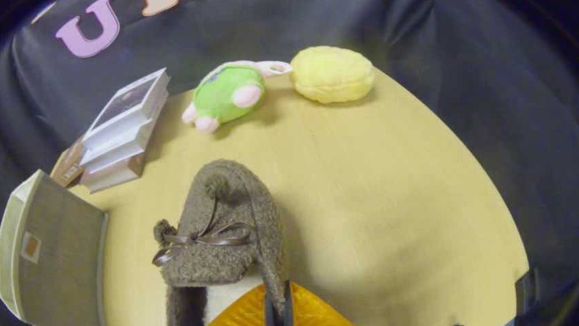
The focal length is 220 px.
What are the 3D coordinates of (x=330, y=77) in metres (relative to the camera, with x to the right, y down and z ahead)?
(0.075, -0.185, 0.389)

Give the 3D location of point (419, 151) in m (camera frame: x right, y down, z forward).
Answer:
(0.223, -0.031, 0.342)

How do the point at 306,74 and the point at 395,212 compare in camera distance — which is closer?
the point at 395,212

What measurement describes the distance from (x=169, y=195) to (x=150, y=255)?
0.384ft

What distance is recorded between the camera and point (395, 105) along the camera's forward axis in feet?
1.457

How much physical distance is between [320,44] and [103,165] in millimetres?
736

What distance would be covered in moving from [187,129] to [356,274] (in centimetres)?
45.5

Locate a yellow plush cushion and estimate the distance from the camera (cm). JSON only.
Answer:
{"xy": [333, 74], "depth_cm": 38.7}

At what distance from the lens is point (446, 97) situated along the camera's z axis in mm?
709

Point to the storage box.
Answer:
(57, 259)

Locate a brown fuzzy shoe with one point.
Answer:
(221, 231)

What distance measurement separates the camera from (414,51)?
0.657m

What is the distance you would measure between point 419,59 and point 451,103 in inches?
9.15

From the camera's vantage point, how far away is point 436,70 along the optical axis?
69.7 cm

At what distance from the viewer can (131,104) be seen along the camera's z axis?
1.224ft

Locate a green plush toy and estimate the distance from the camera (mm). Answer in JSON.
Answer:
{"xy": [228, 92], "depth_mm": 361}

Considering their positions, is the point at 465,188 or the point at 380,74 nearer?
the point at 465,188

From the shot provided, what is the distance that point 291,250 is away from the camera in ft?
0.808

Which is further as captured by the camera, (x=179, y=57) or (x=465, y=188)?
(x=179, y=57)

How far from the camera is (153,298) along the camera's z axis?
204 millimetres

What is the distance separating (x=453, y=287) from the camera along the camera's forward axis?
0.178m

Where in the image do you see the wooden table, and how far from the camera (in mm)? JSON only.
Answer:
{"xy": [385, 217], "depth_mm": 264}
